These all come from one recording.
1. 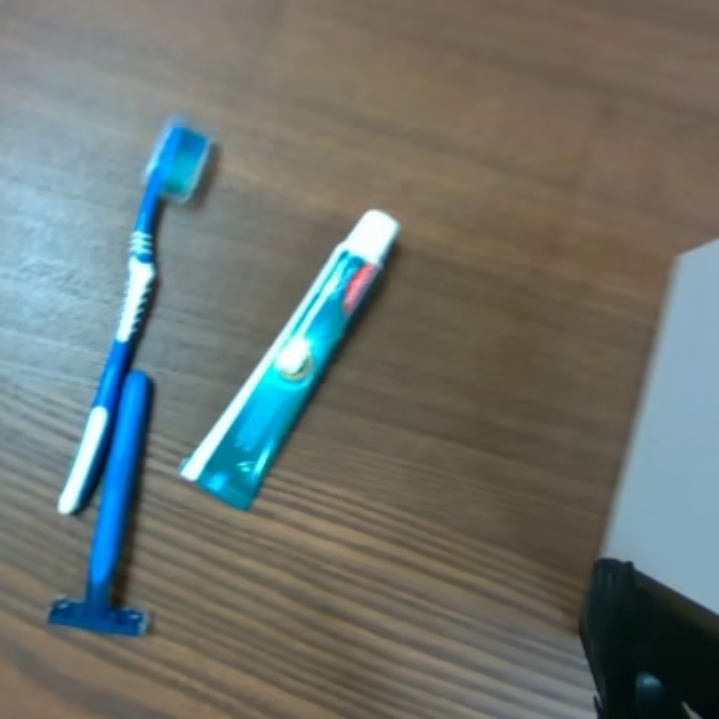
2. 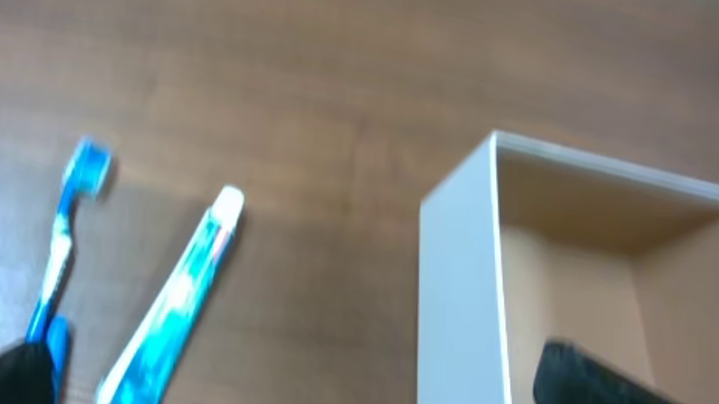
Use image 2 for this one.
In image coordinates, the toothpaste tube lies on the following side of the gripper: left.
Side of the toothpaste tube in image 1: left.
